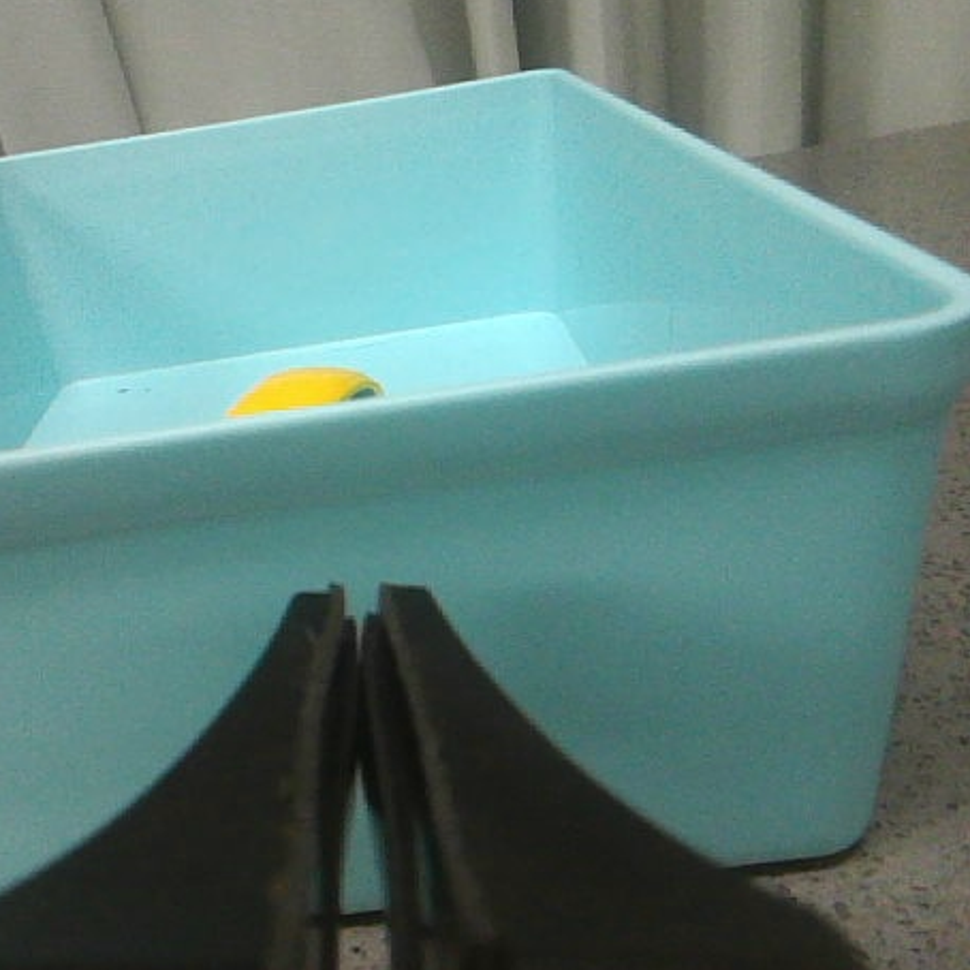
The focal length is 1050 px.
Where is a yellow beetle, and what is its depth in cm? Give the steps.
Pixel: (325, 385)
Endpoints: (242, 395), (369, 378)
Apparent size = sqrt((369 - 242)^2 + (395 - 378)^2) = 128 px
Physical size: about 3.9 cm
Depth = focal length * physical size / apparent size = 1050 * 3.9 / 128 = 32.0 cm
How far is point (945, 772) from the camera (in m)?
0.196
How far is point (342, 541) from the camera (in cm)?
14.7
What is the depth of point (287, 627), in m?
0.110
